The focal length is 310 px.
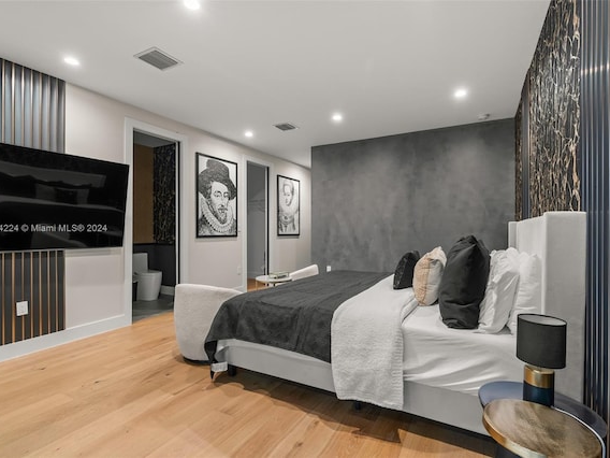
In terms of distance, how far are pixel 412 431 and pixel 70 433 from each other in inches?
80.3

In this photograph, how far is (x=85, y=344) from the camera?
3.33m

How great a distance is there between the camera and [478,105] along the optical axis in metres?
3.89

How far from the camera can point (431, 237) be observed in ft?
15.7

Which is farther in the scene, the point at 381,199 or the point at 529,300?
the point at 381,199

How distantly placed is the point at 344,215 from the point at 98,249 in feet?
11.9

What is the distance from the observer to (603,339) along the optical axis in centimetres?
118

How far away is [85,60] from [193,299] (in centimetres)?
245

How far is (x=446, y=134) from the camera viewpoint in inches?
185

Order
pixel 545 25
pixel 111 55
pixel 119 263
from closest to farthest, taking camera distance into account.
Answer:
pixel 545 25 < pixel 111 55 < pixel 119 263

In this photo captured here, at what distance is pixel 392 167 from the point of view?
5.12 m

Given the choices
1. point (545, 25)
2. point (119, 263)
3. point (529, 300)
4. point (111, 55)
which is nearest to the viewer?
point (529, 300)

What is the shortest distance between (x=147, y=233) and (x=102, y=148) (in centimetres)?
228

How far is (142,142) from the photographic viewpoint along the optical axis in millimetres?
5664

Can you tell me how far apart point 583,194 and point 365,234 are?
392 cm

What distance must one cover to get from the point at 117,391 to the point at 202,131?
3866 millimetres

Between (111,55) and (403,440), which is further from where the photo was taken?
(111,55)

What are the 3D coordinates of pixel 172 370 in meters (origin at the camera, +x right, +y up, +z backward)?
(-1.13, -1.21, -2.71)

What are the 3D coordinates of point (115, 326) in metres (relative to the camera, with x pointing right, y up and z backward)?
(-2.27, -1.16, -3.80)

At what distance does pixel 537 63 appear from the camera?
2.57 metres

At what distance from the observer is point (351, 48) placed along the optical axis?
106 inches

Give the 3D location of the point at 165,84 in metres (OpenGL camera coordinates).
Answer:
(-1.50, 1.57, -3.42)

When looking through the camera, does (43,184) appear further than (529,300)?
Yes
